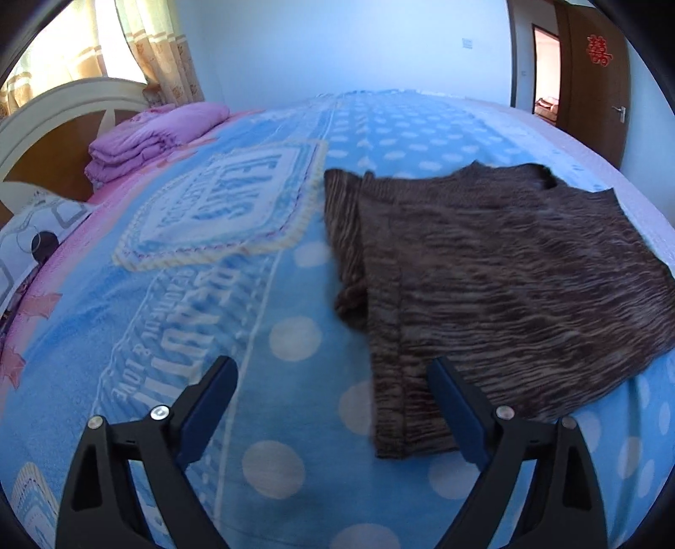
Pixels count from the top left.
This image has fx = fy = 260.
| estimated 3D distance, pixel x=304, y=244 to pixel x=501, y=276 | 15 cm |
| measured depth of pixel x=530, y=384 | 10 cm |
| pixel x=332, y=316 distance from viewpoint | 15 cm |
